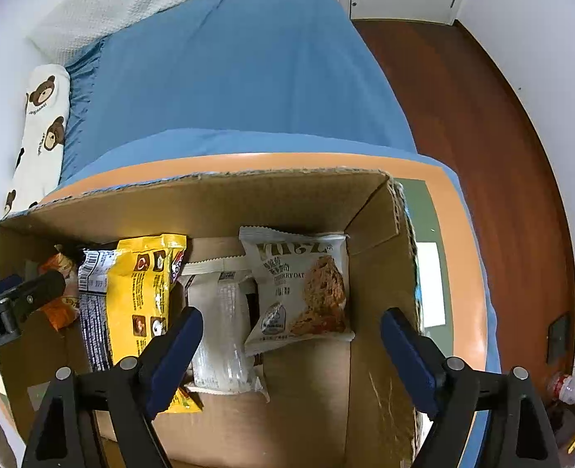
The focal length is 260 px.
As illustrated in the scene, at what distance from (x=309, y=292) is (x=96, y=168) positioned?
0.338 m

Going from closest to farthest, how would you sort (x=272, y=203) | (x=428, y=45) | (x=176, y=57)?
(x=272, y=203) → (x=176, y=57) → (x=428, y=45)

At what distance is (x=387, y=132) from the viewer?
1.738ft

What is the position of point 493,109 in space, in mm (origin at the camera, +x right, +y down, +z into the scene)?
(1165, -721, 971)

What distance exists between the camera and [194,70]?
64.3cm

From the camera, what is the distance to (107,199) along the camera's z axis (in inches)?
4.66

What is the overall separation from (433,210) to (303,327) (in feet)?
0.534

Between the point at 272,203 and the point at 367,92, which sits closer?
the point at 272,203

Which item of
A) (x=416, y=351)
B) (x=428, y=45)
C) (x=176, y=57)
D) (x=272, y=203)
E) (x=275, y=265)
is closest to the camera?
(x=416, y=351)

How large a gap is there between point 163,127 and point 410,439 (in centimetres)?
79.5

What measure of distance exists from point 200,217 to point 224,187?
4.7 centimetres

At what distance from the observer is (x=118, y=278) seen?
168 mm

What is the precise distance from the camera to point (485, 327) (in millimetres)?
169

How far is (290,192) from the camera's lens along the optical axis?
0.427ft

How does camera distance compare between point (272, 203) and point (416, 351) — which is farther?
point (272, 203)

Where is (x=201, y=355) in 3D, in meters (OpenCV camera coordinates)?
(-0.064, 0.089, 0.166)

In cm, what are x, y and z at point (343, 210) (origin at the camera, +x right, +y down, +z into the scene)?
(3.4, -1.4, 15.5)

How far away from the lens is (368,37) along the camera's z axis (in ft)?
3.648

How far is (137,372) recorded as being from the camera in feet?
0.213

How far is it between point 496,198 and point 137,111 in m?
1.507

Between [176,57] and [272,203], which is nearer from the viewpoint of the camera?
[272,203]

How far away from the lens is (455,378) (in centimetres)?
6.0

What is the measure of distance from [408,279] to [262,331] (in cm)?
10.1
